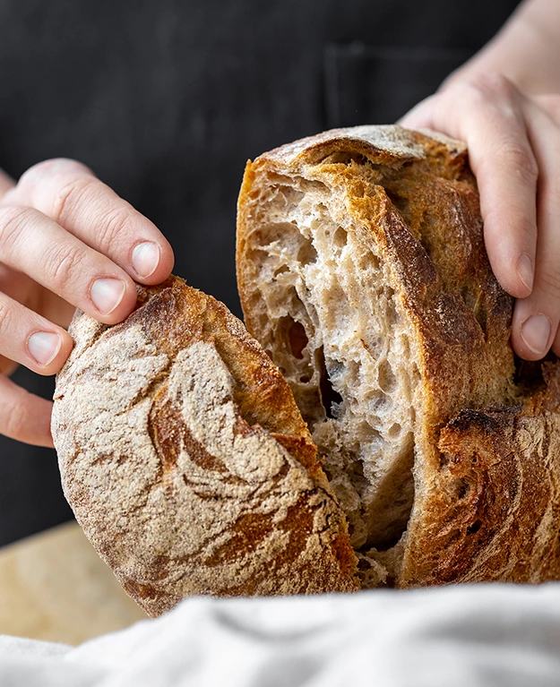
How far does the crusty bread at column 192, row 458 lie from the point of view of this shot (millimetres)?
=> 380 millimetres
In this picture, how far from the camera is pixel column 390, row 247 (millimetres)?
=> 404 millimetres
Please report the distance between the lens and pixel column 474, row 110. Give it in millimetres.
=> 484 millimetres
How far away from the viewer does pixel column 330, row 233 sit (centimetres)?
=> 42.0 centimetres
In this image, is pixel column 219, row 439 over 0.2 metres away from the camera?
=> Yep
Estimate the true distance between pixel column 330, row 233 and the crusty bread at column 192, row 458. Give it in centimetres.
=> 9.9 centimetres
